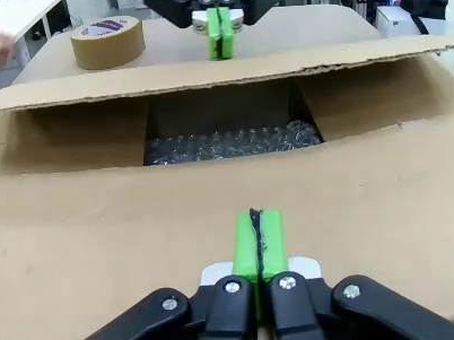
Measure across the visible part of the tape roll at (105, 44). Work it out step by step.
True size: about 10.9 cm
Edges: (75, 51), (143, 34)
Size in pixels = sqrt((143 - 75)^2 + (51 - 34)^2) = 70 px
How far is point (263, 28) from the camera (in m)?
0.679
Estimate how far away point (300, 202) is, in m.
0.183
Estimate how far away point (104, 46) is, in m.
0.573
